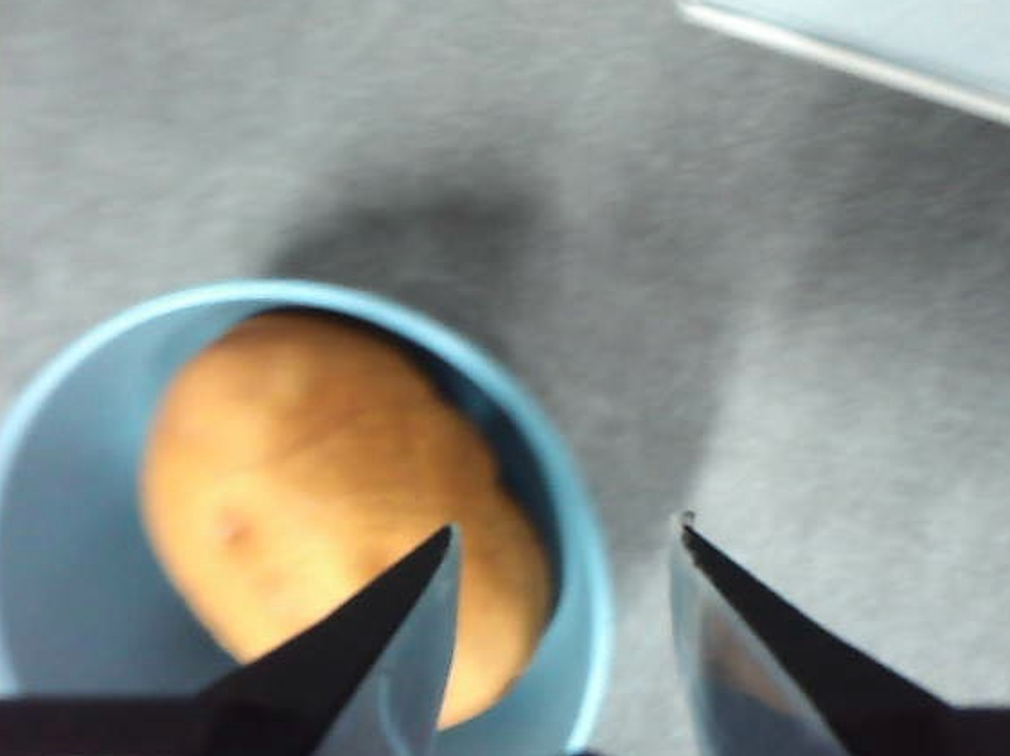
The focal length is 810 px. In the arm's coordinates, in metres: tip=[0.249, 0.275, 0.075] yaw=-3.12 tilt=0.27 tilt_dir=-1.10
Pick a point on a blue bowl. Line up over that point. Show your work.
Blue bowl: pixel (56, 573)
Spot straight below the gripper: (581, 520)
Error right in the image ≈ -0.108 m
Error up in the image ≈ -0.018 m
Image right, in the arm's axes = (cos(yaw), sin(yaw)) = (cos(-3.12), sin(-3.12)) = (-1.000, -0.022)
Image up, in the arm's axes = (-sin(yaw), cos(yaw)) = (0.022, -1.000)
Move = error right × image right + error up × image up = -0.108 × (-1.000, -0.022) + (-0.018) × (0.022, -1.000) = (0.108, 0.020) m
New position = tip + move = (0.249, 0.275) + (0.108, 0.020) = (0.357, 0.295) m
Length of the move = √(0.108² + 0.020²) = 0.110 m
Lined up before moving (within 0.02 m)? 0.110 ≥ 0.02, so no
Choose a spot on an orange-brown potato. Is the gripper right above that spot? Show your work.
Orange-brown potato: pixel (310, 483)
Spot straight below the gripper: (581, 520)
Error right in the image ≈ -0.046 m
Error up in the image ≈ 0.009 m
Image right, in the arm's axes = (cos(yaw), sin(yaw)) = (cos(-3.12), sin(-3.12)) = (-1.000, -0.022)
Image up, in the arm's axes = (-sin(yaw), cos(yaw)) = (0.022, -1.000)
Move = error right × image right + error up × image up = -0.046 × (-1.000, -0.022) + 0.009 × (0.022, -1.000) = (0.046, -0.008) m
New position = tip + move = (0.249, 0.275) + (0.046, -0.008) = (0.295, 0.267) m
Length of the move = √(0.046² + (-0.008)²) = 0.047 m
Lined up (within 0.02 m)? 0.047 ≥ 0.02, so no
